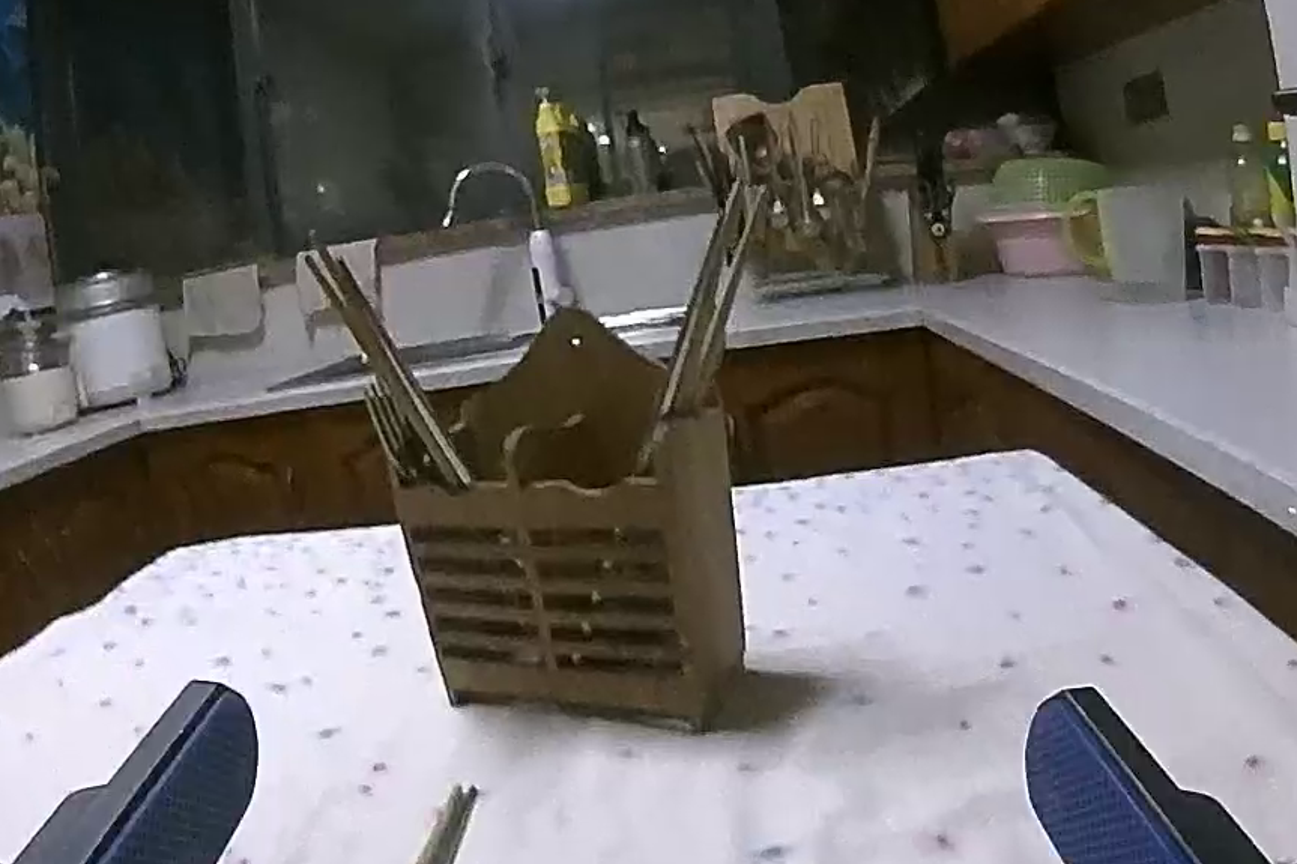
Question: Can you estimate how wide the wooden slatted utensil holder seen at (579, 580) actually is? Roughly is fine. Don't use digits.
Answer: Six inches.

